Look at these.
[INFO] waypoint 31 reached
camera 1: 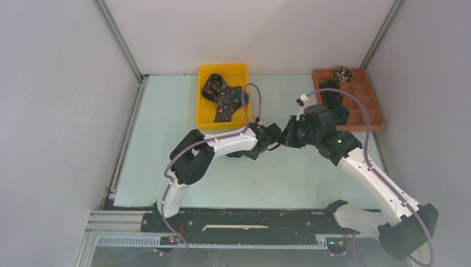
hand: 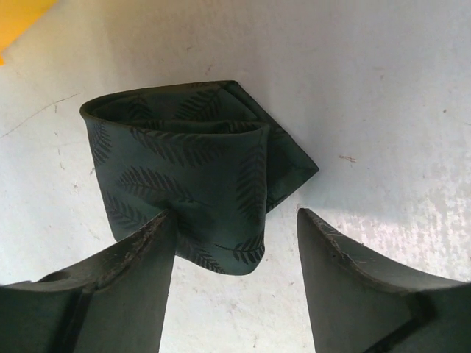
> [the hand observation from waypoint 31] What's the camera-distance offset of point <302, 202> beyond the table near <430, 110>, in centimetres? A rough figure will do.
About 4 cm.
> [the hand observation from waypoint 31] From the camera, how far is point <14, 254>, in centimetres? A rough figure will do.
It's 35 cm away.
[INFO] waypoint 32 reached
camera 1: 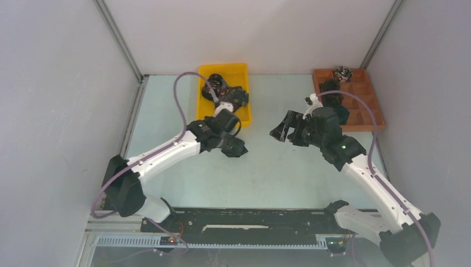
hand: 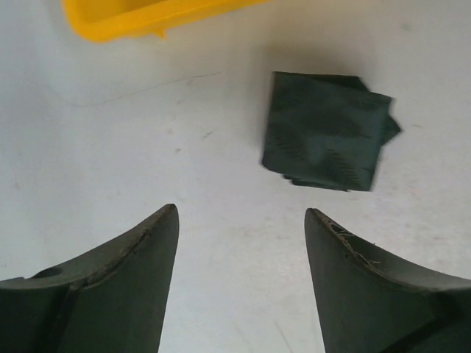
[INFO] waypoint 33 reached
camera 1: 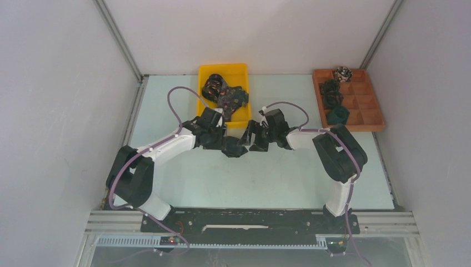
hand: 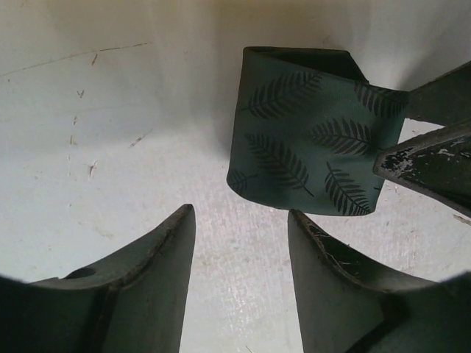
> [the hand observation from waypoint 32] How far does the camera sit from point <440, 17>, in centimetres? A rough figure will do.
Roughly 23 cm.
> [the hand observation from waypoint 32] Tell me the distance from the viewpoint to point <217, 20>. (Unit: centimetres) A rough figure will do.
Its depth is about 26 cm.
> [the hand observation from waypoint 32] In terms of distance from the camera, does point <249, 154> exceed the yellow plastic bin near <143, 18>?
Yep
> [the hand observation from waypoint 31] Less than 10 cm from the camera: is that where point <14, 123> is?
Nope
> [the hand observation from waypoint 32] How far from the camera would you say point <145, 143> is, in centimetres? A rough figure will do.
Looks like 29 cm.
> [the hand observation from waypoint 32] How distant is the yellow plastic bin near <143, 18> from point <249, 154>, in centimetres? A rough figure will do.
The distance is about 13 cm.
